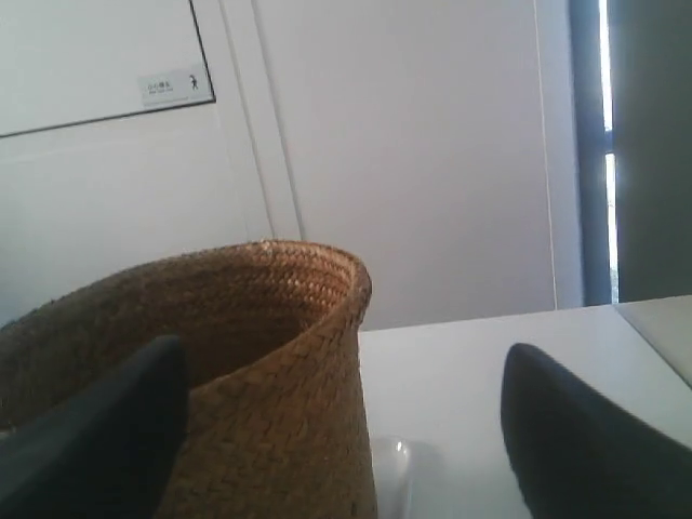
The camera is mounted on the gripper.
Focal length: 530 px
Report the depth value at the surface at (x=125, y=355).
a: 71.8cm
b: 112.7cm
c: 45.8cm
c
Nearer to camera: the surface at (x=142, y=251), or the surface at (x=366, y=60)?
a: the surface at (x=142, y=251)
b: the surface at (x=366, y=60)
b
Determine whether the surface at (x=427, y=38) or the surface at (x=91, y=202) is closer to the camera.
a: the surface at (x=427, y=38)
b: the surface at (x=91, y=202)
a
